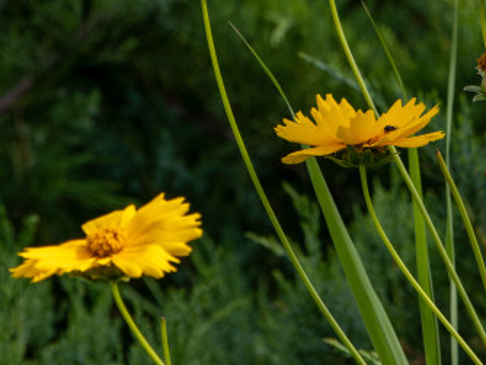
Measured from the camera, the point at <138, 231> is 53.8 centimeters away.
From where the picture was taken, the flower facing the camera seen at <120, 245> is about 52.8 centimeters away.
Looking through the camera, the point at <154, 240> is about 53.3 centimeters away.
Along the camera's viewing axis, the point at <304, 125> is 55.4 centimeters out.
